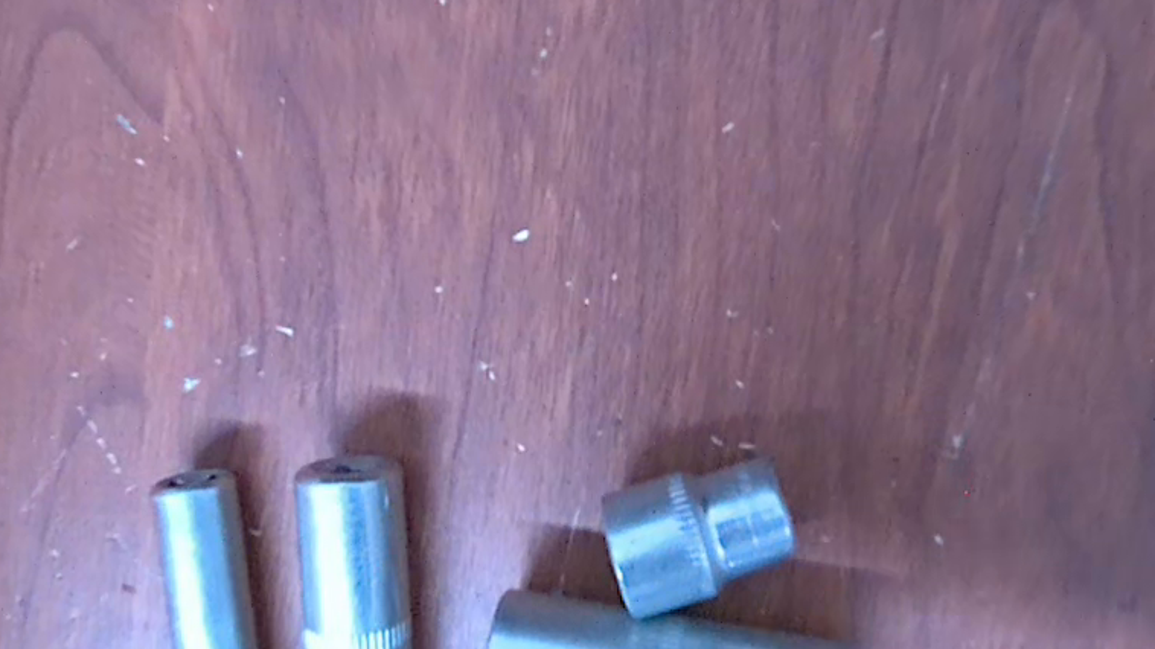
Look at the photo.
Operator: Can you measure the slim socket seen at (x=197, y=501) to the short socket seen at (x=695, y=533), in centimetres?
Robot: Roughly 7.0 cm in a straight line.
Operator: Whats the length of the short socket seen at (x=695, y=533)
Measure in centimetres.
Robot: It comes to about 2.2 cm.
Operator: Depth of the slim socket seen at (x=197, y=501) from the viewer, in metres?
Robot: 0.143 m from the camera.
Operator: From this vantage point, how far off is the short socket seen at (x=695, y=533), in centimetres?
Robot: I'd say 12.6 cm.
